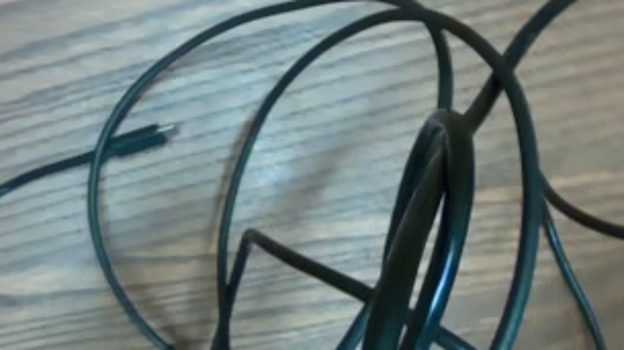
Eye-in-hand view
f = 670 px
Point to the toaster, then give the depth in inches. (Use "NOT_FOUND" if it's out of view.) NOT_FOUND
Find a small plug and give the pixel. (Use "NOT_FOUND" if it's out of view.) (140, 140)
